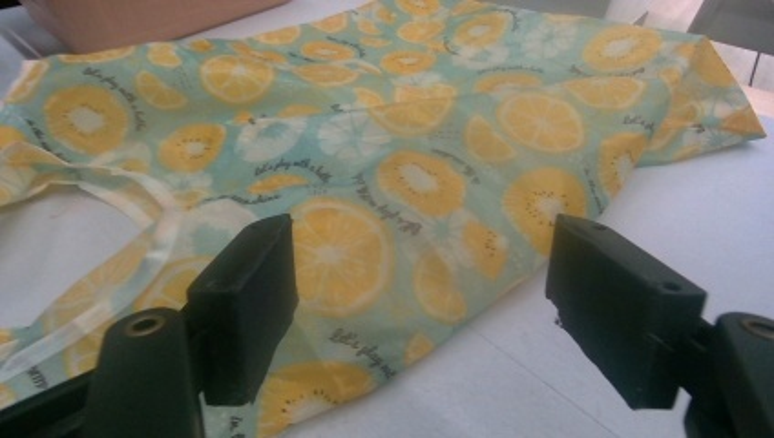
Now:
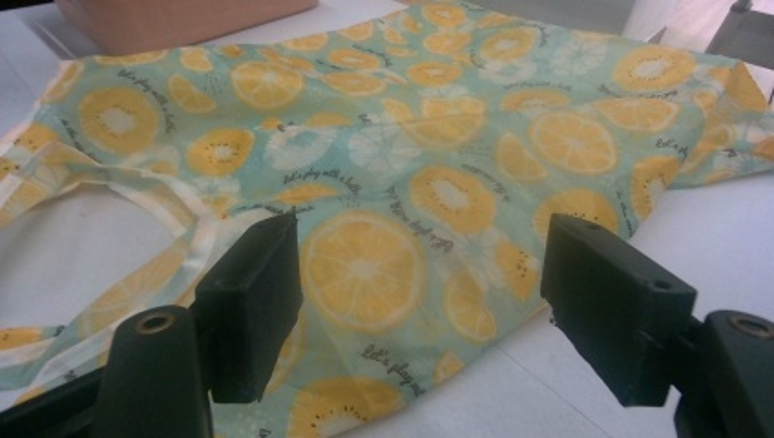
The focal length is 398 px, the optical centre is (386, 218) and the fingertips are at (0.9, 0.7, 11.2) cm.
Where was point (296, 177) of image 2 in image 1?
[267, 169]
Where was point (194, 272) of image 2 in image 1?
[158, 264]
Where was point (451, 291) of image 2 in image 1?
[420, 272]
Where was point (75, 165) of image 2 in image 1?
[43, 165]
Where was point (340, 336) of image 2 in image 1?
[308, 321]
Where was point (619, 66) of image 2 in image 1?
[589, 47]
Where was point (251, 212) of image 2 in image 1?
[216, 203]
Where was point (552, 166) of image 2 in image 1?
[520, 147]
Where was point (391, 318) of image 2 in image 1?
[359, 302]
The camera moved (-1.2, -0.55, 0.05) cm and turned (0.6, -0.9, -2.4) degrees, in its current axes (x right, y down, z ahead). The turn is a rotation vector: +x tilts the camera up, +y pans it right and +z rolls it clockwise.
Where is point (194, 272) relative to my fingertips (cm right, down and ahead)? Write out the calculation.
In image 1: (158, 264)
Lens distortion: small
Without the rotation = (158, 264) rotated by (-0.6, 0.9, 2.4) degrees = (164, 258)
Parallax in x = 164 - 194 = -30 px
Pixels from centre = 164 - 386 = -222 px
Depth = (focal length * move right - pixels from centre * move ahead) / parallax = (398 * (-1.2) - (-222) * 0.05) / (-30) = (-477.6 - (-11.1)) / (-30) = -466.5 / (-30) = 15.6 cm
Right of the camera = (x - centre x) * depth / focal length = (194 - 386) * 15.6 / 398 = -7.5 cm
Down from the camera = (y - centre y) * depth / focal length = (272 - 218) * 15.6 / 398 = 2.1 cm
Offset = (right, down, depth) - fingertips = (-7.5, 2.1, 15.6) - (0.9, 0.7, 11.2) = (-8.4, 1.4, 4.4) cm
Is that point where the fingertips would close? no
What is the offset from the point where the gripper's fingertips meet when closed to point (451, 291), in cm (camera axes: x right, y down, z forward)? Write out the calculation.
In image 1: (420, 272)
Lens distortion: small
Without the rotation = (420, 272) rotated by (-0.6, 0.9, 2.4) degrees = (424, 278)
Parallax in x = 424 - 451 = -27 px
Pixels from centre = 424 - 386 = 38 px
Depth = (focal length * move right - pixels from centre * move ahead) / parallax = (398 * (-1.2) - 38 * 0.05) / (-27) = (-477.6 - 1.9) / (-27) = -479.5 / (-27) = 17.8 cm
Right of the camera = (x - centre x) * depth / focal length = (451 - 386) * 17.8 / 398 = 2.9 cm
Down from the camera = (y - centre y) * depth / focal length = (291 - 218) * 17.8 / 398 = 3.3 cm
Offset = (right, down, depth) - fingertips = (2.9, 3.3, 17.8) - (0.9, 0.7, 11.2) = (2.0, 2.6, 6.6) cm
Is that point where the fingertips would close? no
